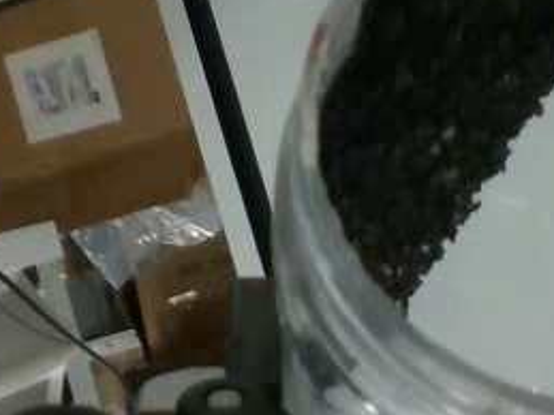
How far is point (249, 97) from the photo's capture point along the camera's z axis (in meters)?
0.93

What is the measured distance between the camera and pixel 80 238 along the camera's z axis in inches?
56.73

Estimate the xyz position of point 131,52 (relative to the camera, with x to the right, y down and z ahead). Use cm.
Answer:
(-14.6, -15.6, 129.2)

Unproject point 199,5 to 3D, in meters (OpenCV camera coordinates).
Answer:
(-0.055, -0.145, 0.922)

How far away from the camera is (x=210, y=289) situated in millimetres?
1837

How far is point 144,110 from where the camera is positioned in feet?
4.23

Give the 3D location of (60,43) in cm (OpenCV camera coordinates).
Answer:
(-21.9, -16.7, 131.0)

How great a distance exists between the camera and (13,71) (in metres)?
1.32

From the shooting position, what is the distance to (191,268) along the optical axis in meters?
1.83

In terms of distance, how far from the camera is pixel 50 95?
1315 millimetres

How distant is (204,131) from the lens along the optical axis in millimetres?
941

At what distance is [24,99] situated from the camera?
1323 millimetres
